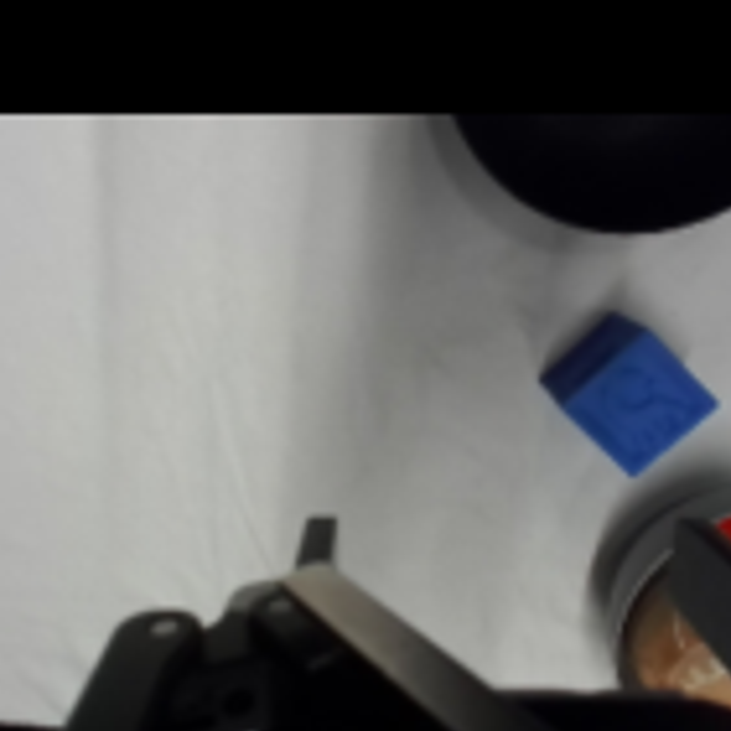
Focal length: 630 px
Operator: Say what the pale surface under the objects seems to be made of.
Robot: White fabric
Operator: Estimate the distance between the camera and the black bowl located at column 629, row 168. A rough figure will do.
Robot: 312 mm
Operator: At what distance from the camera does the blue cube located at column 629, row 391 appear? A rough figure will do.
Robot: 303 mm
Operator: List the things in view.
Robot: Blue cube, dark round object, partly visible round container, gripper, white surface
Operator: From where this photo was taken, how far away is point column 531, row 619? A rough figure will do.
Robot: 388 mm
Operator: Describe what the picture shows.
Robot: A robot gripper reaches in from the bottom over a white, cloth-like surface with a blue cube on the right, a dark round object above it and a partly visible round container below it.
